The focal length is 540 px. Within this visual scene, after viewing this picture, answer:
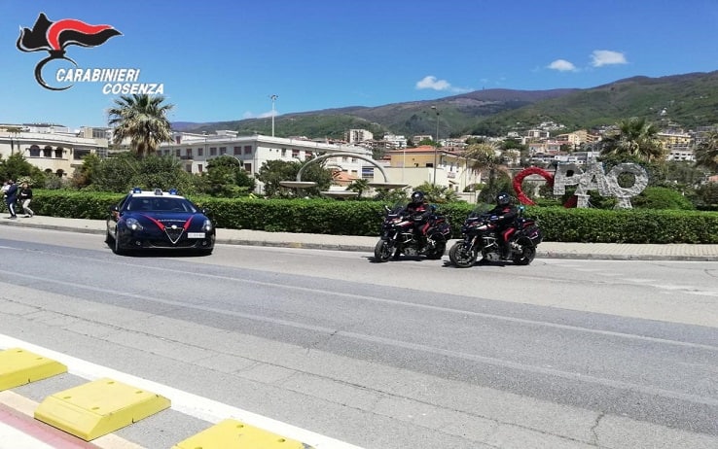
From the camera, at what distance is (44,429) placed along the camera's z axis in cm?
345

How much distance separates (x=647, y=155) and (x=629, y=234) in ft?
90.6

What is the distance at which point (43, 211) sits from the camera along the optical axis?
23.8m

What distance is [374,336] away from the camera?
228 inches

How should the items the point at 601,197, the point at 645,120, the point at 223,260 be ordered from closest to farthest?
the point at 223,260, the point at 601,197, the point at 645,120

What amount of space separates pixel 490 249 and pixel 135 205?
8.20 metres

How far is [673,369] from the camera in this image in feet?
16.2

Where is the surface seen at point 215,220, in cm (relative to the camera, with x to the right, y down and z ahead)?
(-503, -15, 1892)

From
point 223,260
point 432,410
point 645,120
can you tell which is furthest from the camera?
point 645,120

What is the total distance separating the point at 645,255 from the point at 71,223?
1910cm

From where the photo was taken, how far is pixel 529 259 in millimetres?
12172

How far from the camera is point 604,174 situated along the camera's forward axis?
21641 mm

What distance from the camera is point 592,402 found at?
4102mm

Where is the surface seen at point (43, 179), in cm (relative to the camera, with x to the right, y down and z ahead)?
(-2785, -399, 4766)

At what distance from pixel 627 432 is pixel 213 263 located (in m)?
8.89

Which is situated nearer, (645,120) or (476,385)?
(476,385)

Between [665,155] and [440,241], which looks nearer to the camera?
[440,241]

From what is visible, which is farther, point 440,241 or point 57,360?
point 440,241

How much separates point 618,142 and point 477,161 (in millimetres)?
17239

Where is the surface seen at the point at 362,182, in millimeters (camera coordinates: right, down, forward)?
(240, -2982, 38062)

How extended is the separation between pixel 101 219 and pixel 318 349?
19.3 m

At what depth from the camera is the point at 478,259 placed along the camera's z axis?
12.7m

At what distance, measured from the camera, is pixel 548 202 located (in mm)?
34625
